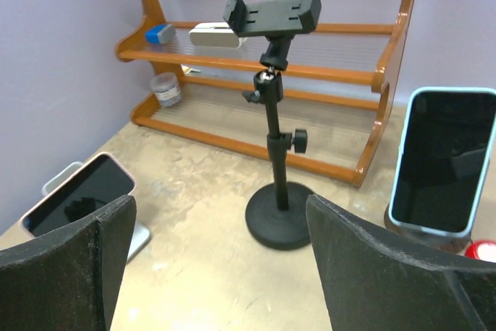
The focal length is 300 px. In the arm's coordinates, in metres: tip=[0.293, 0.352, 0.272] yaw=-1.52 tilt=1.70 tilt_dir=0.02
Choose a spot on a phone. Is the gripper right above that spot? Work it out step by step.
Phone: at (452, 116)
Where the gripper would land: below the picture
Error right in the picture: about 0.208 m
Error up in the picture: about 0.151 m
Picture right, in the arm's axes = (cos(yaw), sin(yaw)) = (cos(-1.52), sin(-1.52)) = (0.051, -0.999)
Picture up, in the arm's axes = (-sin(yaw), cos(yaw)) = (0.999, 0.051)
Move = error right * picture right + error up * picture up = 0.208 * (0.051, -0.999) + 0.151 * (0.999, 0.051) = (0.161, -0.200) m
Target = tip + move = (0.293, 0.352) + (0.161, -0.200) = (0.454, 0.152) m
Distance to move = sqrt(0.161^2 + (-0.200)^2) = 0.257 m
Lined up (within 0.02 m)? 0.257 >= 0.02, so no
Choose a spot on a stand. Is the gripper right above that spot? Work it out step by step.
Stand: at (275, 207)
Where the gripper would land: below the picture
Error right in the picture: about 0.019 m
Error up in the picture: about 0.174 m
Picture right, in the arm's axes = (cos(yaw), sin(yaw)) = (cos(-1.52), sin(-1.52)) = (0.051, -0.999)
Picture up, in the arm's axes = (-sin(yaw), cos(yaw)) = (0.999, 0.051)
Move = error right * picture right + error up * picture up = 0.019 * (0.051, -0.999) + 0.174 * (0.999, 0.051) = (0.175, -0.010) m
Target = tip + move = (0.293, 0.352) + (0.175, -0.010) = (0.468, 0.342) m
Distance to move = sqrt(0.175^2 + (-0.010)^2) = 0.175 m
Lined up (within 0.02 m)? 0.175 >= 0.02, so no
